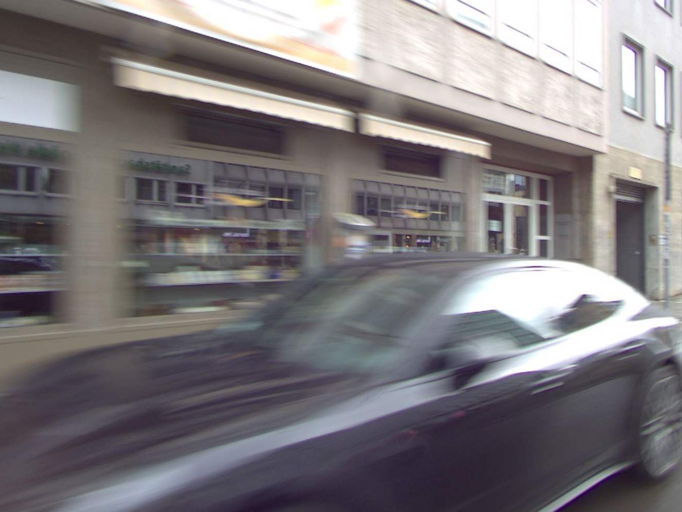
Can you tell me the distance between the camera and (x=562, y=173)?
1174cm

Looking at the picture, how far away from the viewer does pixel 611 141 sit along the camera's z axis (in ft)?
38.9

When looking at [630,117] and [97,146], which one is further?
[630,117]

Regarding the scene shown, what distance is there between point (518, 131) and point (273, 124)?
499cm

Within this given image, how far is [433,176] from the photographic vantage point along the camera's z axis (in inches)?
340

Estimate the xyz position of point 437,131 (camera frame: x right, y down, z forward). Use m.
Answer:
(1.54, -1.90, 8.05)

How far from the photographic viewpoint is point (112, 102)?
5518 millimetres

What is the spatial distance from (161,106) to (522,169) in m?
8.05

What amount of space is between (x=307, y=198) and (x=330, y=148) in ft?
2.78

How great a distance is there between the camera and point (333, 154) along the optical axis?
23.9 ft

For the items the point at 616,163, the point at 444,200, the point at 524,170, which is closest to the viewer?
the point at 444,200

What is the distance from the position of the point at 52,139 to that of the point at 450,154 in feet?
19.7

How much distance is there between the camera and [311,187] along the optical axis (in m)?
7.64

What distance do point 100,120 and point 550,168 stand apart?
9468 mm

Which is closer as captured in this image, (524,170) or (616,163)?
(524,170)

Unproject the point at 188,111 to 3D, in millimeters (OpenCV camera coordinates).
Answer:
(-1814, -1665, 6213)

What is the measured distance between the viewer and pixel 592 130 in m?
10.7

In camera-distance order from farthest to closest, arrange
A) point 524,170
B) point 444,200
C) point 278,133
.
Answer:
point 524,170 → point 444,200 → point 278,133

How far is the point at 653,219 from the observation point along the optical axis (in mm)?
13686

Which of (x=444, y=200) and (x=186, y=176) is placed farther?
(x=186, y=176)

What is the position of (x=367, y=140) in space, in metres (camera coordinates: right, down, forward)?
(0.40, -1.68, 7.69)

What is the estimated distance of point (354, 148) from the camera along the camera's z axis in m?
7.54

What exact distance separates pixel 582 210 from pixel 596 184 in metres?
0.66
